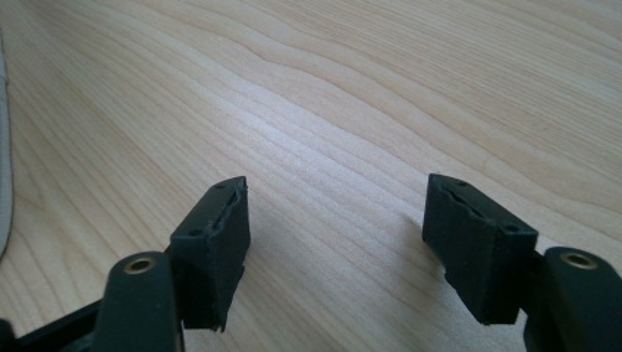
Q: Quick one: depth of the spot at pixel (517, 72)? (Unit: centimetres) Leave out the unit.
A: 14.8
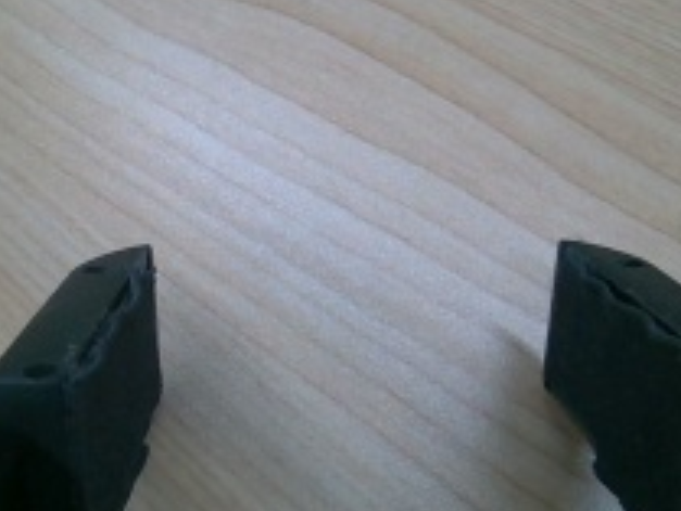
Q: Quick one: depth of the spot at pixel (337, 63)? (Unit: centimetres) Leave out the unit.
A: 14.2
